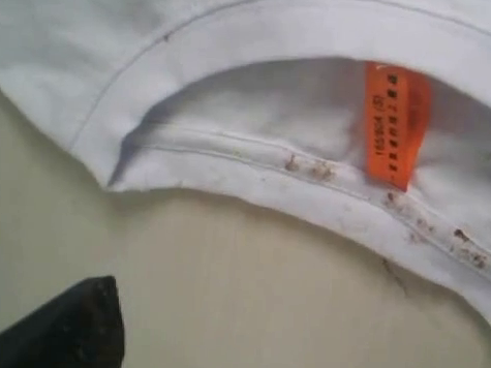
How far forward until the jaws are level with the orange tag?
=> 5.9 centimetres
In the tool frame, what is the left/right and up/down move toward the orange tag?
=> right by 2.6 centimetres; up by 2.9 centimetres
